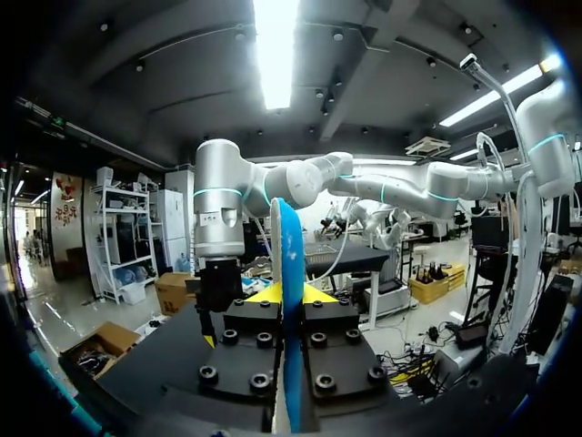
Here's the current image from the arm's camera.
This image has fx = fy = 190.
Query: Of the two, the spot at pixel (168, 80) and the spot at pixel (399, 137), which one is farther back? Return JSON.
Result: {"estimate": "spot at pixel (399, 137)"}
Query: Of the two, the spot at pixel (255, 284) and the spot at pixel (424, 141), which one is farther back? Return JSON.
Result: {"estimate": "spot at pixel (424, 141)"}
Query: Of the two, the spot at pixel (422, 118) and the spot at pixel (191, 140), which one is farther back? Return JSON.
Result: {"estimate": "spot at pixel (191, 140)"}
